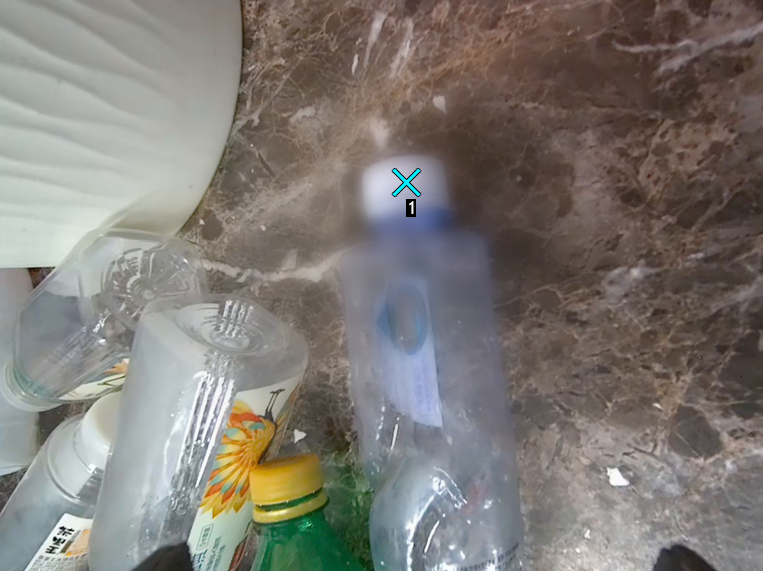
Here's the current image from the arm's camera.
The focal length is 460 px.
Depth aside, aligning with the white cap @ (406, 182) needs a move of one centimetre left and five centimetres up.
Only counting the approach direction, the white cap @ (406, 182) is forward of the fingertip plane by ten centimetres.
